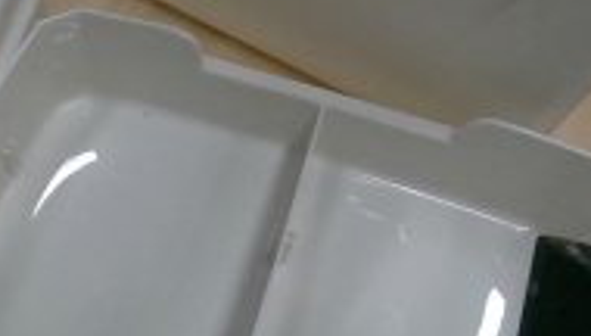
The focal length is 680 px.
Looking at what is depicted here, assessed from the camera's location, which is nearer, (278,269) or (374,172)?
(278,269)

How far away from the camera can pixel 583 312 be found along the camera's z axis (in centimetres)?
9.3

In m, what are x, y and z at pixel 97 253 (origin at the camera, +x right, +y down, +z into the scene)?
(-0.056, 0.024, 0.184)

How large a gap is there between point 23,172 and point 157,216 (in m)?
0.04

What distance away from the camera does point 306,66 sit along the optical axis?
0.737 feet

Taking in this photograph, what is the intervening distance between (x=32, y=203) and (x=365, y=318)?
101 millimetres

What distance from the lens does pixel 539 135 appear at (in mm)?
198

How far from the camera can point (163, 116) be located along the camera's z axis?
21.4 cm

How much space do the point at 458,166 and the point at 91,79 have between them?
0.12 metres

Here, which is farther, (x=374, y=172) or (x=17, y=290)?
(x=374, y=172)

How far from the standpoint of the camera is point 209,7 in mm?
225

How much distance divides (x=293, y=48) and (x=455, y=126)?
0.06m

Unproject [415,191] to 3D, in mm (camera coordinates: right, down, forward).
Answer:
(36, 8, 218)

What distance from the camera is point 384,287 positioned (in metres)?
0.20

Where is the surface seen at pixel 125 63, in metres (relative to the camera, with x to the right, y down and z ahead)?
(-0.052, -0.032, 0.203)

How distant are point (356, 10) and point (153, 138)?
70 mm

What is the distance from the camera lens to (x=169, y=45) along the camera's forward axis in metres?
0.20

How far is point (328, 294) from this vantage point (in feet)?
0.63

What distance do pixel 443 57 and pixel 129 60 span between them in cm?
9.0

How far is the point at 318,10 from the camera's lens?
0.20 metres
